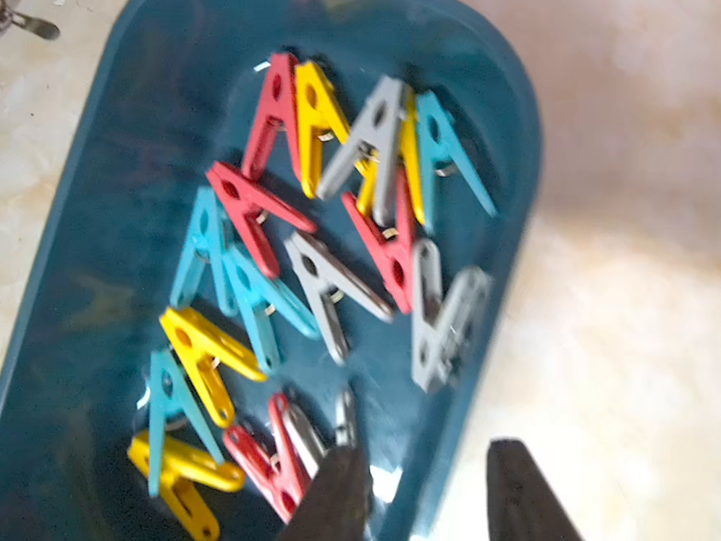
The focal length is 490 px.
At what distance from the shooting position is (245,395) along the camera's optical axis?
24.8 cm

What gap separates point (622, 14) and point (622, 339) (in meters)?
0.129

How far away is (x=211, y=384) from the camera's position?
245mm

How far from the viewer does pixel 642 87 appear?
18.8 centimetres

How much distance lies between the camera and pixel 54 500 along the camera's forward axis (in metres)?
0.240

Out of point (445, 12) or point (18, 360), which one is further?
point (18, 360)

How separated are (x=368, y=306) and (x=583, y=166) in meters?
0.109

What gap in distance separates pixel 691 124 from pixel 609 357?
0.097 meters

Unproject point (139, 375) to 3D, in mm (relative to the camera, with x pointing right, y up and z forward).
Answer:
(-105, -45, 259)

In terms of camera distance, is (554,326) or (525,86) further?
(554,326)

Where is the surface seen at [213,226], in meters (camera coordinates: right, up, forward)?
(-0.068, 0.021, 0.238)

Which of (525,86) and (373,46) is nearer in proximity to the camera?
(525,86)

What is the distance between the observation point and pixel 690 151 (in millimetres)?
183

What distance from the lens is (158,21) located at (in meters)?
0.195

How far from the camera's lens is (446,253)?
0.213 m

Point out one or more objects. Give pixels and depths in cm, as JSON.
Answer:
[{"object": "grey clothespin", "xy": [447, 329], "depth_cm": 20.2}]

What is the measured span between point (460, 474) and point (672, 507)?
0.277ft

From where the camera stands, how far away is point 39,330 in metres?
0.211
